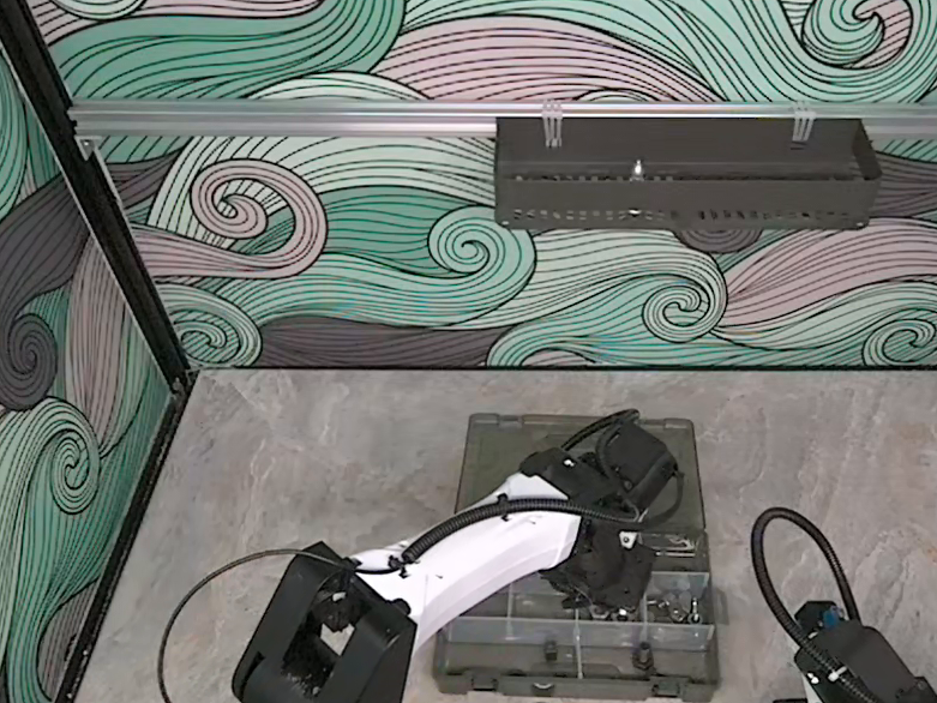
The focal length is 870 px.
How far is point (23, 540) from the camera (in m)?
0.929
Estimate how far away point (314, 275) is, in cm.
114.3
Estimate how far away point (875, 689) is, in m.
0.608
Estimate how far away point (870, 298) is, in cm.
118.9
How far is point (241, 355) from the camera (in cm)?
126.2
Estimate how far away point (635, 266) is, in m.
1.137
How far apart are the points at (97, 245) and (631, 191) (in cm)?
66.5
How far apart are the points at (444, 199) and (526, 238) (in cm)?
11.4
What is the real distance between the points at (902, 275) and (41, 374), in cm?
106.2
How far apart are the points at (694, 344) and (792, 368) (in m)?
0.149
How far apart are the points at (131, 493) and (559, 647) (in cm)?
62.2
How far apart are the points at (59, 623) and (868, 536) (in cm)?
95.2
